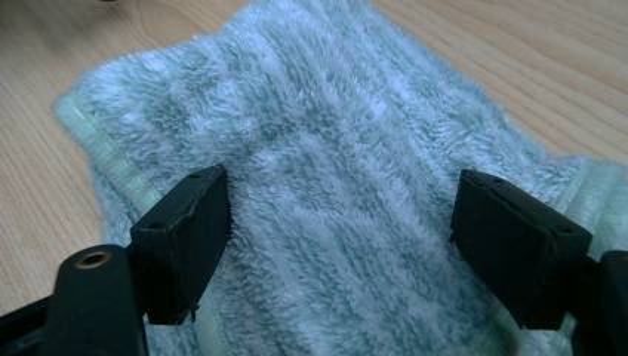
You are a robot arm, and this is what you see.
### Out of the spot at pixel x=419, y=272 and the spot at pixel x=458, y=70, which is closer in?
The spot at pixel x=419, y=272

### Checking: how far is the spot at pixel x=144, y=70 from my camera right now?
5 inches

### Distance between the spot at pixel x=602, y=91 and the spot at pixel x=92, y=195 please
8 inches

